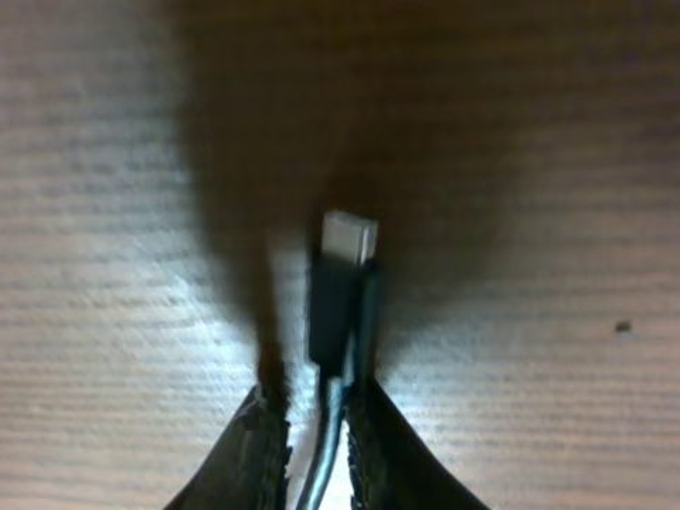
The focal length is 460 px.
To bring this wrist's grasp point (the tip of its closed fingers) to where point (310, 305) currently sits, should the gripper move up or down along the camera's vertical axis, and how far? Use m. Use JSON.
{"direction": "up", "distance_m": 0.025}

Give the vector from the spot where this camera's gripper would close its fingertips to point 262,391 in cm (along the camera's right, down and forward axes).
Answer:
(-0.8, -0.6, 0.0)

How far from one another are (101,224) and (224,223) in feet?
0.071

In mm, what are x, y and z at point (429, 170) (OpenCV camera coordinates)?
(13, -13, 71)

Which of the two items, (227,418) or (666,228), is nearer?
(666,228)

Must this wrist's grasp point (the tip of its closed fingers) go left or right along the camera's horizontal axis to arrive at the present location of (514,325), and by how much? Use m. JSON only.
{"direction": "right", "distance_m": 0.040}

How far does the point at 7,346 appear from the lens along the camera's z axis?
9.0 cm

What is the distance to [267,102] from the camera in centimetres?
6.5

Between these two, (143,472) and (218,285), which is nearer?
(218,285)

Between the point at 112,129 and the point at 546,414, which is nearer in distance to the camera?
the point at 112,129

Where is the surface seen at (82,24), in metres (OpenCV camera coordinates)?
(-0.035, -0.031, 0.059)

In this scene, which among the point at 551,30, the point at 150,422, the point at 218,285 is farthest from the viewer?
the point at 150,422

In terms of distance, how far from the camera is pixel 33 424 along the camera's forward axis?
0.103m

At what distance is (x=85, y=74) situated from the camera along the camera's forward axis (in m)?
0.062

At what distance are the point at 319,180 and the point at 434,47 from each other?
0.080 ft

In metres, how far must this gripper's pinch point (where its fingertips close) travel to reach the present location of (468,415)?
0.036

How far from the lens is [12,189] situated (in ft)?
0.234

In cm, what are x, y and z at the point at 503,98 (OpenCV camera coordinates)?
(2.3, -2.2, 6.6)

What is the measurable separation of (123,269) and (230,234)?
2.2 centimetres

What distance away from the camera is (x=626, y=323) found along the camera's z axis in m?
0.087

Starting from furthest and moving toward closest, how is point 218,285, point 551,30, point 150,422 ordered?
point 150,422, point 218,285, point 551,30

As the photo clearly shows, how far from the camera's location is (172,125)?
0.067 meters

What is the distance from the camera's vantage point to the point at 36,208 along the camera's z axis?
7.3 centimetres

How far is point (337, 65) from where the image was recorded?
63 mm

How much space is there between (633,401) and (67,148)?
116 millimetres

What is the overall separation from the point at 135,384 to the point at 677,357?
0.107 meters

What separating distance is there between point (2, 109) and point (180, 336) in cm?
4.9
